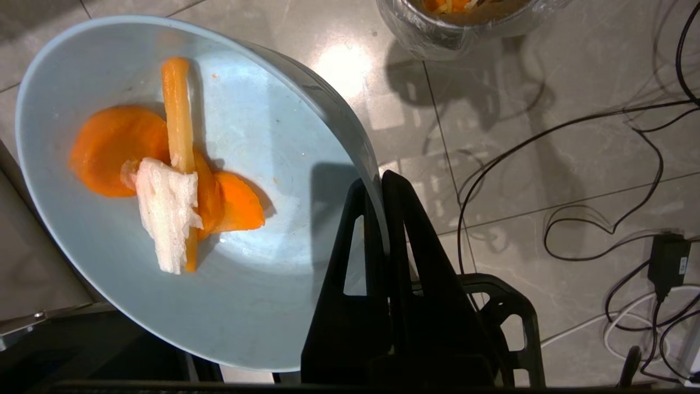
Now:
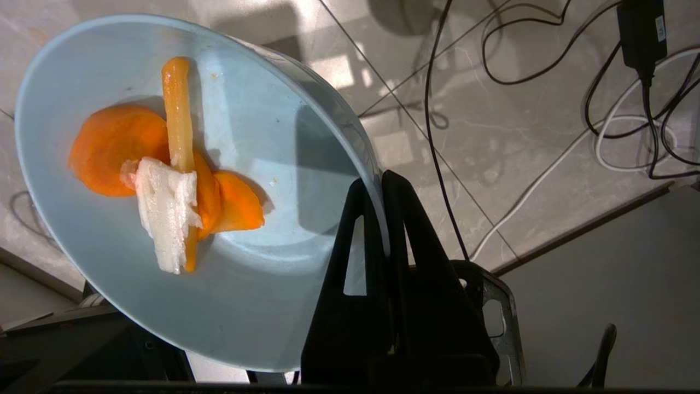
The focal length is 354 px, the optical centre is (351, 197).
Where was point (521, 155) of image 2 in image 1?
[544, 314]
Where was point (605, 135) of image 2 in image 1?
[616, 325]
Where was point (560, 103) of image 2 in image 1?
[589, 287]
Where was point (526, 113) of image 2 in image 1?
[561, 284]
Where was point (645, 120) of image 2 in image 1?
[650, 324]
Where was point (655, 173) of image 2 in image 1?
[646, 369]
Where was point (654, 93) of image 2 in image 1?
[663, 307]
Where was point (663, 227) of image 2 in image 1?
out of view
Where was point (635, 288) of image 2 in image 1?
out of view
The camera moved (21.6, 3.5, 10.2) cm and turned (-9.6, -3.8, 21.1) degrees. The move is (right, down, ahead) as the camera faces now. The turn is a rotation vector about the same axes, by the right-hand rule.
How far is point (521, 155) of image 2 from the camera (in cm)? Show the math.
Same point in image 1: (544, 314)
Lens distortion: small
With the camera's turn undone = (544, 314) rotated by (9.6, 3.8, -21.1) degrees = (590, 174)
Disparity in x = 590 − 521 = 69 px
Pixels from centre = 590 − 351 = 239 px
Depth = (focal length × move right − pixels from centre × move ahead) ÷ disparity = (354 × 21.6 − 239 × 10.2) ÷ 69 = (7646.4 − 2437.8) ÷ 69 = 5208.6 ÷ 69 = 75.5 cm
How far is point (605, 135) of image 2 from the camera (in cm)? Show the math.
Same point in image 1: (616, 325)
Lens distortion: small
With the camera's turn undone = (616, 325) rotated by (9.6, 3.8, -21.1) degrees = (667, 158)
Disparity in x = 667 − 605 = 62 px
Pixels from centre = 667 − 351 = 316 px
Depth = (focal length × move right − pixels from centre × move ahead) ÷ disparity = (354 × 21.6 − 316 × 10.2) ÷ 62 = (7646.4 − 3223.2) ÷ 62 = 4423.2 ÷ 62 = 71.3 cm
